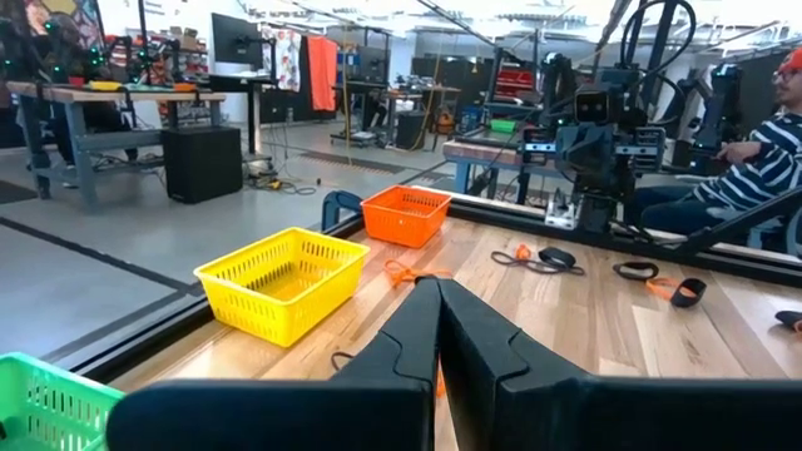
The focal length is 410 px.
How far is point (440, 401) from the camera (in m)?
0.328
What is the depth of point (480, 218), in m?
0.777
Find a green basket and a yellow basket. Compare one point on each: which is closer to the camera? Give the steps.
Green basket: pixel (57, 405), depth ~ 24.4 cm
Yellow basket: pixel (277, 283), depth ~ 47.5 cm
Depths: 24.4 < 47.5
Answer: green basket
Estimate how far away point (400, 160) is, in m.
5.085
